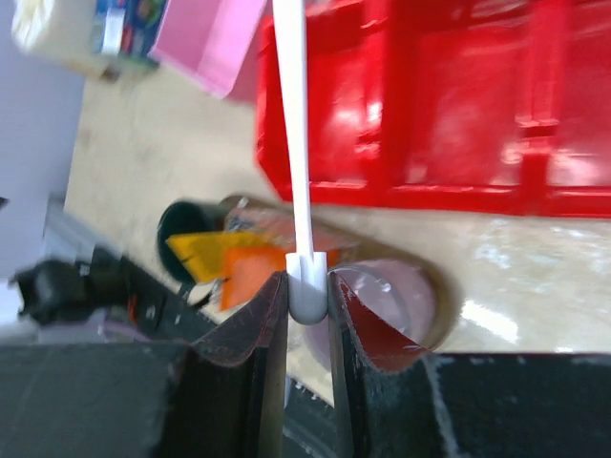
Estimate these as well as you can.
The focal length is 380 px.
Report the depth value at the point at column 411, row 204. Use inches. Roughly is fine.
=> Somewhere near 13 inches.
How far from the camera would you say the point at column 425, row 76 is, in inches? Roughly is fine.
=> Somewhere near 14 inches.
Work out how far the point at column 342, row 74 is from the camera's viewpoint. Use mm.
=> It's about 400 millimetres away.
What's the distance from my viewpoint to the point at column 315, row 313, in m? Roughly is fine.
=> Depth: 0.14 metres.
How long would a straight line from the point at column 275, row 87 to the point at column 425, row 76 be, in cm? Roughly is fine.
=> ~14 centimetres
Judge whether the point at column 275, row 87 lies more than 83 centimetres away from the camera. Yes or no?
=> no
